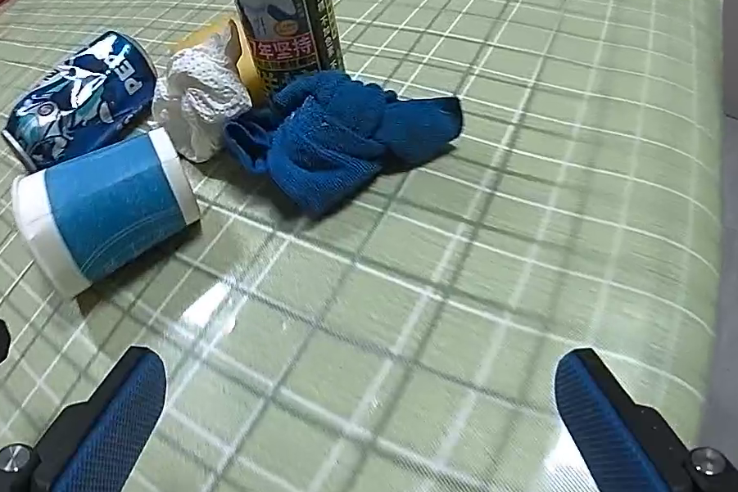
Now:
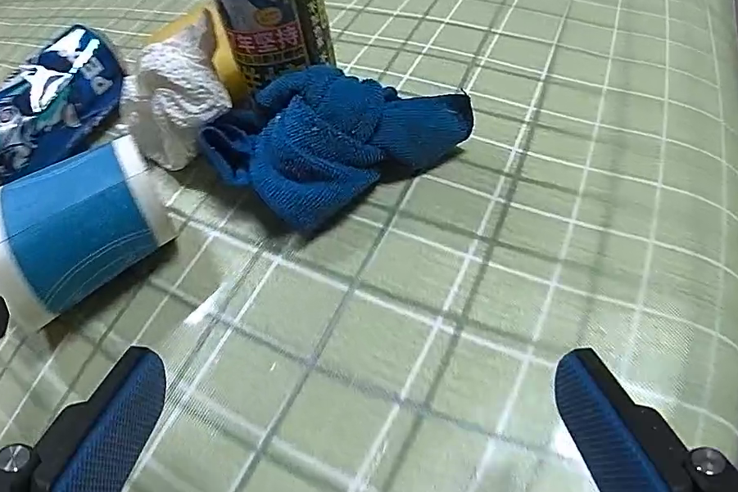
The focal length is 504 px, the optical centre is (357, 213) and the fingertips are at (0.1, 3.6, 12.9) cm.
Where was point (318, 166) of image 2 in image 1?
[327, 156]
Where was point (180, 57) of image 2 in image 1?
[208, 61]
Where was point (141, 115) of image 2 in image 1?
[170, 112]
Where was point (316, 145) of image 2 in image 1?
[325, 138]
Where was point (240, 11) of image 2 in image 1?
[261, 22]
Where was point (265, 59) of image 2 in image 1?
[282, 65]
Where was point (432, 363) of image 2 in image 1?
[421, 325]
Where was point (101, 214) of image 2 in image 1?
[135, 194]
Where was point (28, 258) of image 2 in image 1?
[69, 229]
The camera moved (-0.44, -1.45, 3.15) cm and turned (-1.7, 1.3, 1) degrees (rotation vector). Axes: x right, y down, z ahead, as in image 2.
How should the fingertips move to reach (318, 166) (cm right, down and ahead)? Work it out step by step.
In image 1: (327, 156)
Lens distortion: small
Corrected for the turn = (327, 156) rotated by (1.7, -1.3, -1) degrees = (314, 141)
Parallax in y = 141 - 166 = -25 px
Pixels from centre = 141 - 213 = -72 px
Depth = (focal length * move down - pixels from centre * move ahead) / parallax = (504 * (-1.45) - (-72) * 3.15) / (-25) = (-730.8 - (-226.8)) / (-25) = -504 / (-25) = 20.2 cm
Right of the camera = (x - centre x) * depth / focal length = (318 - 357) * 20.2 / 504 = -1.6 cm
Down from the camera = (y - centre y) * depth / focal length = (166 - 213) * 20.2 / 504 = -1.9 cm
Offset = (right, down, depth) - fingertips = (-1.6, -1.9, 20.2) - (0.1, 3.6, 12.9) = (-1.7, -5.5, 7.3) cm
If I closed now, would that point be between the fingertips? no
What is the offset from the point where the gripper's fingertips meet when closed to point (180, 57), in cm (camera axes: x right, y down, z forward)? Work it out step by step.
In image 1: (208, 61)
Lens distortion: too large to triangulate
Estimated depth ~ 21.1 cm
Right of the camera ~ -8.0 cm
Down from the camera ~ -7.1 cm
Offset = (right, down, depth) - fingertips = (-8.0, -7.1, 21.1) - (0.1, 3.6, 12.9) = (-8.1, -10.7, 8.2) cm
If I closed now, would that point be between the fingertips? no
